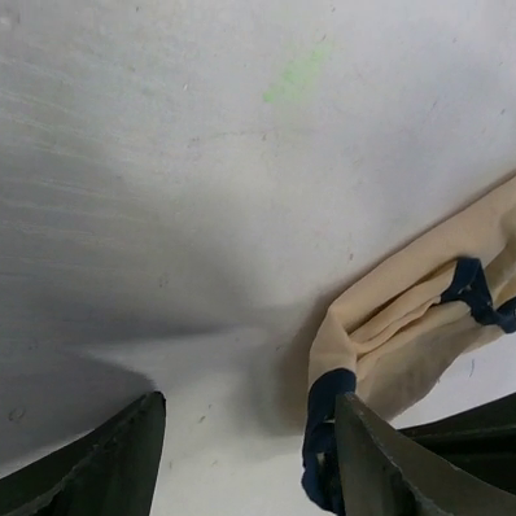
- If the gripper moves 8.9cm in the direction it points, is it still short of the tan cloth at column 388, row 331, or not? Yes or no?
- no
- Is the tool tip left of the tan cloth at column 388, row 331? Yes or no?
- yes
